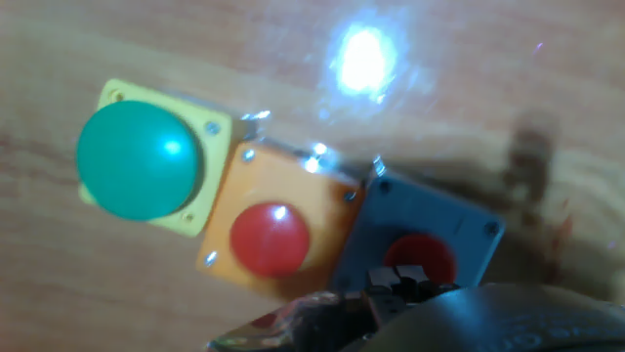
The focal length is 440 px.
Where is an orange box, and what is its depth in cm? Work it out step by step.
Location: (313, 200)
Endpoints: (256, 290), (302, 164)
Apparent size = √((302 − 256)² + (290 − 164)²) = 134 px
Real size ≈ 7.6 cm
Depth = focal length × real size ÷ apparent size = 440 × 7.6 ÷ 134 = 25.0 cm
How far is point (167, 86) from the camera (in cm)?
30.1
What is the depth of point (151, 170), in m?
0.218
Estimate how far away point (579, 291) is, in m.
0.300
